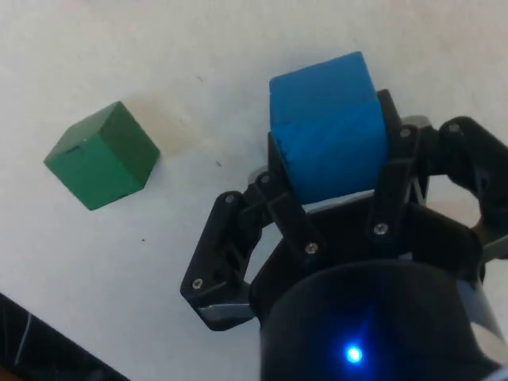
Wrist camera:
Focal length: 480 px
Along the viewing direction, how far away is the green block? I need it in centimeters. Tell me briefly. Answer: Maybe 32.1 centimetres.
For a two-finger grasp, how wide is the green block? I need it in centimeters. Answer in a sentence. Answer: My estimate is 6.7 centimetres.
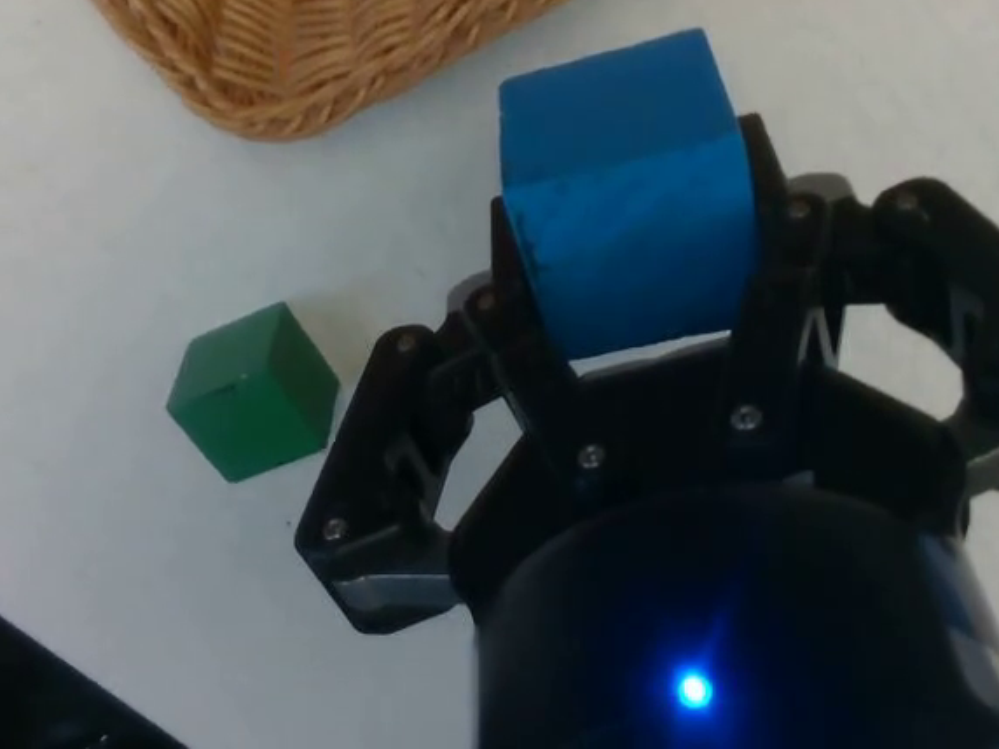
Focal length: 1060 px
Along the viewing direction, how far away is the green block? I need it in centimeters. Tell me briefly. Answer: Maybe 43.7 centimetres.
